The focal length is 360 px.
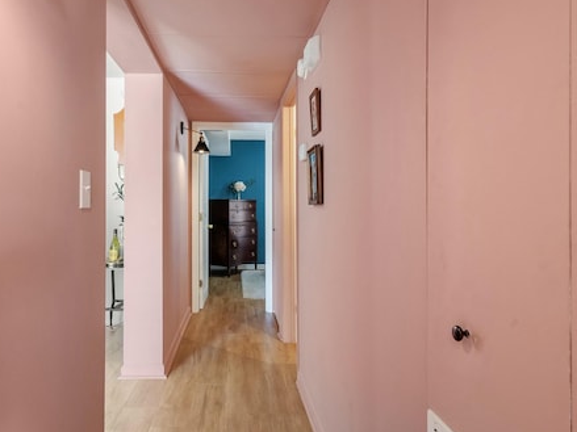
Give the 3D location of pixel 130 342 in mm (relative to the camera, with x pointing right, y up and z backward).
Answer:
(-1169, -925, -2600)

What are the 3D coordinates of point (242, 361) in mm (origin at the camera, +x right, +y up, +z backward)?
(-392, -1191, -3000)

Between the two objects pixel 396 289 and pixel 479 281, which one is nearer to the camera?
pixel 479 281

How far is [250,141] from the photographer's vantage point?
23.3 feet

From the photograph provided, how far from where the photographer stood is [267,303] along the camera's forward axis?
4408 millimetres

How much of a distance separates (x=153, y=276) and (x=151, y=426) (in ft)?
3.09

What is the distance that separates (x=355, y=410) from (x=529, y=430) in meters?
0.93

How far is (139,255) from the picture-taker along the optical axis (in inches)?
101

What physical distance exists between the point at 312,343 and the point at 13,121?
1.89 m

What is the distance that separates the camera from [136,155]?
2.56 meters

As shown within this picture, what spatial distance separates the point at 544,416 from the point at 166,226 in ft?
8.28

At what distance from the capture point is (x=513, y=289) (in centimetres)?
66

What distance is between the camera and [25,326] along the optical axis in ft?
2.75

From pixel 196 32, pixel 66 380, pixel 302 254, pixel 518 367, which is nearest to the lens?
pixel 518 367

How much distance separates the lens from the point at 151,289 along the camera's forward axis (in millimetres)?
2586

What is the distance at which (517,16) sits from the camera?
2.04ft

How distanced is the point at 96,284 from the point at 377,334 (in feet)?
3.33

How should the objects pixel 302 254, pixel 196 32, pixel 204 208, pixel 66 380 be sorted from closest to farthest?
pixel 66 380, pixel 196 32, pixel 302 254, pixel 204 208

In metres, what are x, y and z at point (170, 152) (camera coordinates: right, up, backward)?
(-0.99, 0.53, -2.90)

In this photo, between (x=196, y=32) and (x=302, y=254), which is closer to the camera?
(x=196, y=32)

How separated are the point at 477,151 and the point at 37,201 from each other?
1025mm

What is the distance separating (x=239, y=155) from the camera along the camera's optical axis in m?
7.11

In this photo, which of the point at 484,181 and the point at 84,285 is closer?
the point at 484,181
